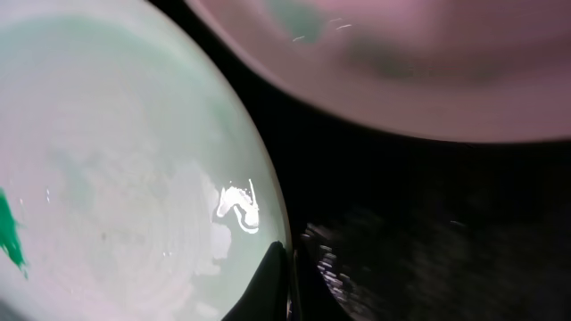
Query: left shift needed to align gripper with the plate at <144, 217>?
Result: yes
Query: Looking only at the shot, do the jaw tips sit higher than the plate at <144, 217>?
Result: no
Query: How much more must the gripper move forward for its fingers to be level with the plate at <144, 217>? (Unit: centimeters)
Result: 3.6
